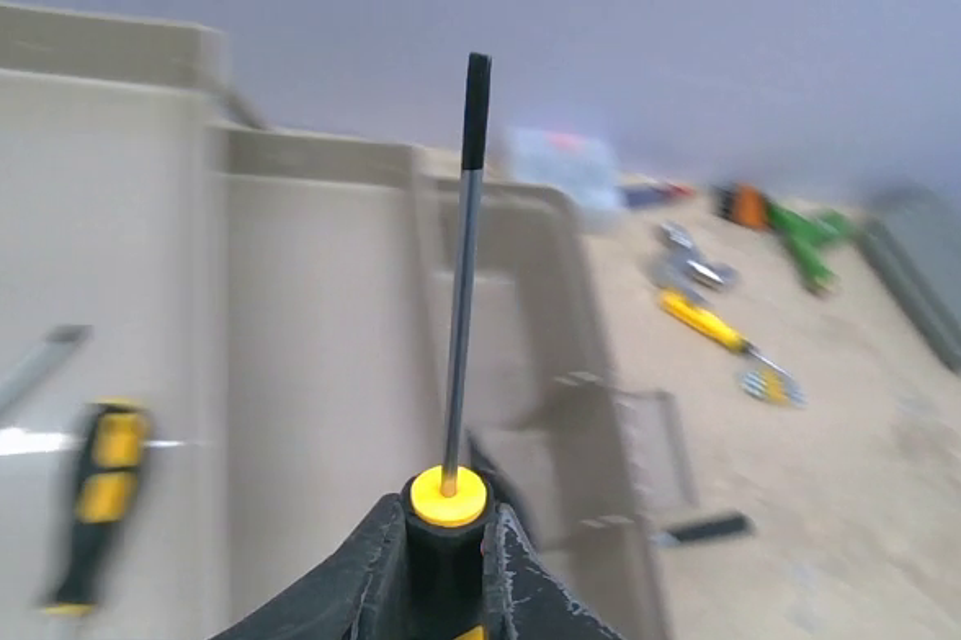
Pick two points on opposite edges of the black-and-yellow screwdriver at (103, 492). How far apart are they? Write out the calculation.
True size ~ 8.5 cm
Endpoints: (78, 618), (123, 400)
Size in pixels = sqrt((123 - 78)**2 + (618 - 400)**2) = 223 px
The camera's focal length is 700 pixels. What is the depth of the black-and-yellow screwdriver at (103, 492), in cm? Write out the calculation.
Distance from the camera = focal length * true size / size in pixels = 700 * 8.5 / 223 = 26.7 cm
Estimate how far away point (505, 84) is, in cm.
60.3
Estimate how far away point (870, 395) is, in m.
0.717
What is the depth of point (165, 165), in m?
0.354
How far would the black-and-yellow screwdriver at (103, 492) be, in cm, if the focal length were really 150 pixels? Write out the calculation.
Distance from the camera = focal length * true size / size in pixels = 150 * 8.5 / 223 = 5.7 cm
